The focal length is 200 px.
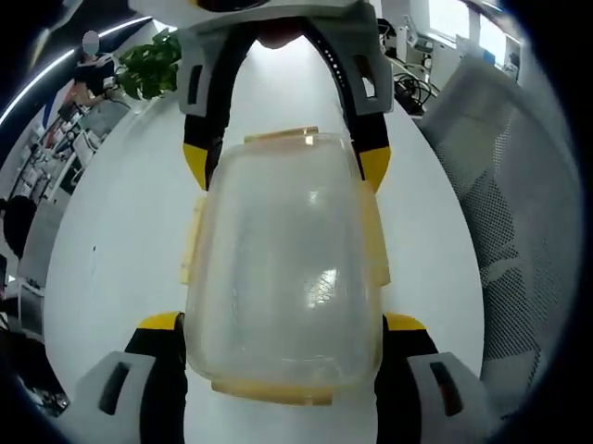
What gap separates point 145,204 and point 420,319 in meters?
0.38

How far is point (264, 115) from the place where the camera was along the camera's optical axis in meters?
0.29

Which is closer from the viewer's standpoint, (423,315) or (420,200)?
(423,315)

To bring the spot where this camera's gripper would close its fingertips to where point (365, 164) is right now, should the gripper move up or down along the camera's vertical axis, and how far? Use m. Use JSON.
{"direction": "up", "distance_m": 0.088}

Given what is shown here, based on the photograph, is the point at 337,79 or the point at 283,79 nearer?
the point at 337,79

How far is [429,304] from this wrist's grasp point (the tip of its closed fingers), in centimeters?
12.4

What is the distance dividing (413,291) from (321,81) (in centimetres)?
40.5

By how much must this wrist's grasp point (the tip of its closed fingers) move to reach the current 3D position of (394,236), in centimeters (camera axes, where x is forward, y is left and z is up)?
(4.0, -9.7, 3.9)

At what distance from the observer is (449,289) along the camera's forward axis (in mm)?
130

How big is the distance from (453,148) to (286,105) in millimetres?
277

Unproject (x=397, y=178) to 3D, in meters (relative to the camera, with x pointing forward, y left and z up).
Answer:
(0.192, -0.117, 0.050)

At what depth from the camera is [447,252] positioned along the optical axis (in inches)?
5.73

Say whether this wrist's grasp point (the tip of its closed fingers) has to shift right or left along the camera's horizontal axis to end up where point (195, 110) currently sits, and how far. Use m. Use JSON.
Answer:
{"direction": "left", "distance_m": 0.057}

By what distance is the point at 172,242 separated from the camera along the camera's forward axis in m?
0.21

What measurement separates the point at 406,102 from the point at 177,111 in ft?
2.09

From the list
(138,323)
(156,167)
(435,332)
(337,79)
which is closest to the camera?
(337,79)

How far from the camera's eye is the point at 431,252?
0.491 feet

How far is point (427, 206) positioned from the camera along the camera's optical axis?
17.1 cm

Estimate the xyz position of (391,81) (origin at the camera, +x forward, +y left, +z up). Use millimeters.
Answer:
(76, -54, 78)

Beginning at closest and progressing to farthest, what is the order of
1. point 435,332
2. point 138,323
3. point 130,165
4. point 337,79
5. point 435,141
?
point 337,79
point 435,332
point 138,323
point 435,141
point 130,165

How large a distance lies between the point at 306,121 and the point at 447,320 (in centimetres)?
30.2

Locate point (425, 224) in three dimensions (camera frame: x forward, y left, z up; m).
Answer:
(0.163, -0.132, 0.000)

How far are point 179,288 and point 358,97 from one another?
0.23 m

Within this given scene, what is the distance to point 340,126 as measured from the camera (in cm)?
24.7

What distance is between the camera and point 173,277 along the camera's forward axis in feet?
0.61

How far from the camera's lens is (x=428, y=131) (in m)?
0.22

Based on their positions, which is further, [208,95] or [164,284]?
[164,284]
